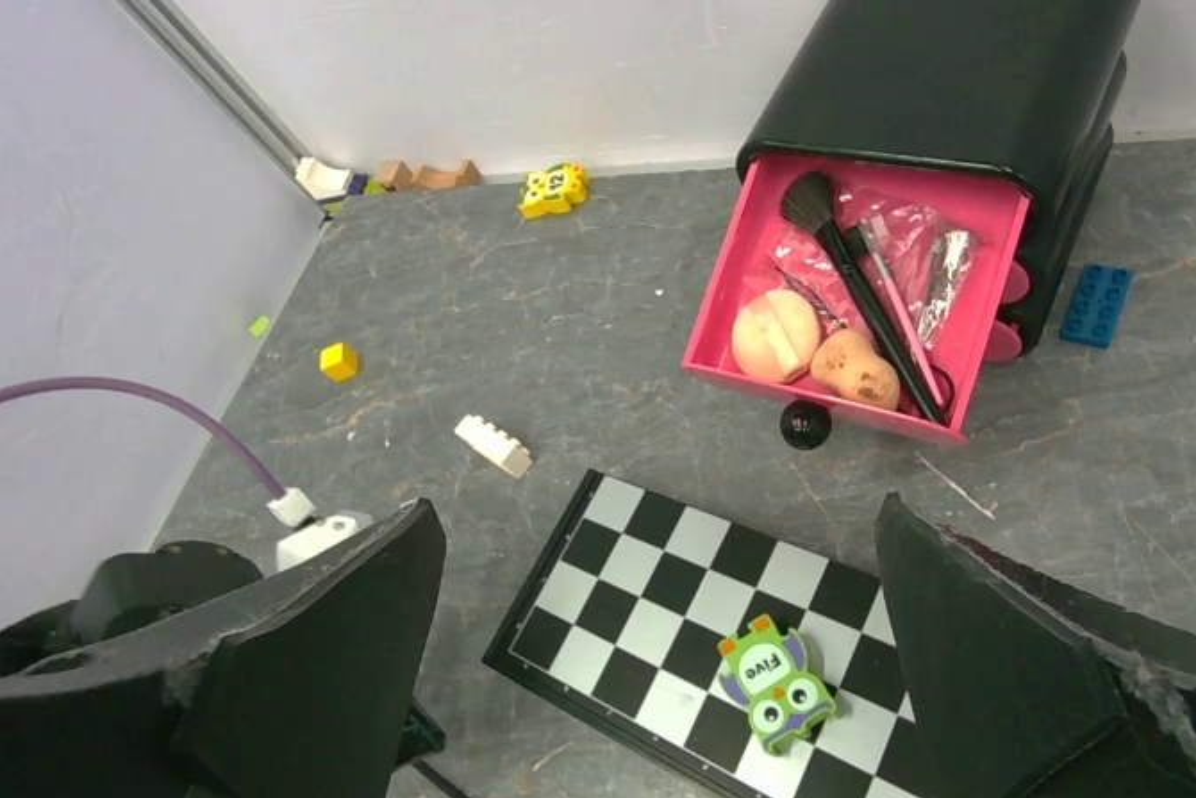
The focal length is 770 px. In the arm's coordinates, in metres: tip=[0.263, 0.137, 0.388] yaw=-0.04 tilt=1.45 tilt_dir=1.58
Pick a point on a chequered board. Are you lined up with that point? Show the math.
Chequered board: at (656, 581)
Going straight down, the gripper lands at: (867, 766)
Gap right in the picture ≈ -0.124 m
Gap up in the picture ≈ 0.122 m
Picture right, in the arm's axes = (cos(yaw), sin(yaw)) = (cos(-0.04), sin(-0.04)) = (0.999, -0.040)
Picture up, in the arm's axes = (-sin(yaw), cos(yaw)) = (0.040, 0.999)
Move = gap right × picture right + gap up × picture up = -0.124 × (0.999, -0.040) + 0.122 × (0.040, 0.999) = (-0.119, 0.127) m
New position = tip + move = (0.263, 0.137) + (-0.119, 0.127) = (0.144, 0.264) m
Distance to move = √((-0.119)² + 0.127²) = 0.174 m
Lined up (within 0.02 m)? 0.174 ≥ 0.02, so no
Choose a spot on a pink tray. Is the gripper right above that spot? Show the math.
Pink tray: at (982, 204)
Going straight down, the gripper lands at: (867, 766)
Gap right in the picture ≈ 0.116 m
Gap up in the picture ≈ 0.280 m
Picture right, in the arm's axes = (cos(yaw), sin(yaw)) = (cos(-0.04), sin(-0.04)) = (0.999, -0.040)
Picture up, in the arm's axes = (-sin(yaw), cos(yaw)) = (0.040, 0.999)
Move = gap right × picture right + gap up × picture up = 0.116 × (0.999, -0.040) + 0.280 × (0.040, 0.999) = (0.127, 0.275) m
New position = tip + move = (0.263, 0.137) + (0.127, 0.275) = (0.390, 0.412) m
Distance to move = √(0.127² + 0.275²) = 0.303 m
Lined up (within 0.02 m)? 0.303 ≥ 0.02, so no
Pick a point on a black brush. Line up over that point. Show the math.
Black brush: at (809, 195)
Going straight down, the gripper lands at: (867, 766)
Gap right in the picture ≈ 0.020 m (as if seen from straight overhead; perspective puts the point's pixel left of the landing spot)
Gap up in the picture ≈ 0.321 m
Picture right, in the arm's axes = (cos(yaw), sin(yaw)) = (cos(-0.04), sin(-0.04)) = (0.999, -0.040)
Picture up, in the arm's axes = (-sin(yaw), cos(yaw)) = (0.040, 0.999)
Move = gap right × picture right + gap up × picture up = 0.020 × (0.999, -0.040) + 0.321 × (0.040, 0.999) = (0.033, 0.320) m
New position = tip + move = (0.263, 0.137) + (0.033, 0.320) = (0.296, 0.457) m
Distance to move = √(0.033² + 0.320²) = 0.322 m
Lined up before the move (within 0.02 m)? 0.322 ≥ 0.02, so no
